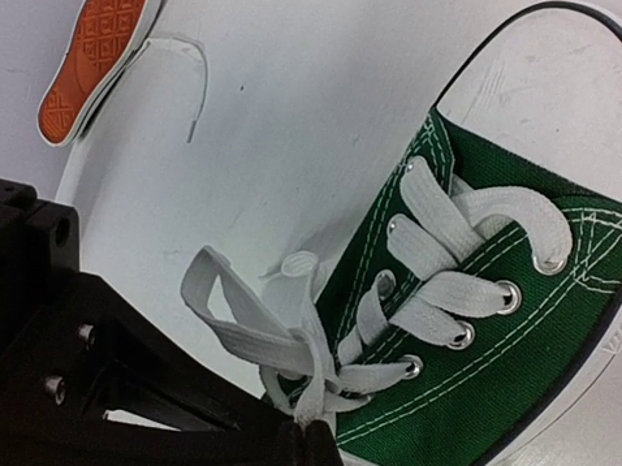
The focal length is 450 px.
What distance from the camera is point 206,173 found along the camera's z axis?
0.948 feet

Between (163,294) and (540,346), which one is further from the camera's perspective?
(163,294)

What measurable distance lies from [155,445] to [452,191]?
0.101 metres

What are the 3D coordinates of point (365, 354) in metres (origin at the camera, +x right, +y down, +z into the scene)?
(0.015, 0.034, 0.121)

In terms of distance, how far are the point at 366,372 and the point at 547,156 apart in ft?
0.245

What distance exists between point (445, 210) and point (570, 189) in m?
0.034

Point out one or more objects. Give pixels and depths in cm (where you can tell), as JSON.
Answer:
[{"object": "loose white lace", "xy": [182, 44]}, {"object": "green shoe", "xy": [525, 314], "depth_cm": 10.8}, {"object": "orange-red shoe", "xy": [102, 47], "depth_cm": 41.9}]

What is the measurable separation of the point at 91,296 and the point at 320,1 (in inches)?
8.14

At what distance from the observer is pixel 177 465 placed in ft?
0.309

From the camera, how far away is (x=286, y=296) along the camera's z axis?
0.218 m

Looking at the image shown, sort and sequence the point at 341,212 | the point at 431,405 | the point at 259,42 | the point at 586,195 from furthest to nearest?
the point at 259,42
the point at 341,212
the point at 431,405
the point at 586,195

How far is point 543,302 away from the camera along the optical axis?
0.105m

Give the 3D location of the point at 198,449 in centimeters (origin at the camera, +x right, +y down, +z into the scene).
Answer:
(-2.7, 5.3, 9.9)

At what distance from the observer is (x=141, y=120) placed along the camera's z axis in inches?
15.13

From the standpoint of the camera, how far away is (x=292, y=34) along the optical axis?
0.253 meters

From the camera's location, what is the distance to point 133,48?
1.369 ft

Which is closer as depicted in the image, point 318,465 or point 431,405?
point 318,465

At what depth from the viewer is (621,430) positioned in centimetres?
11.0
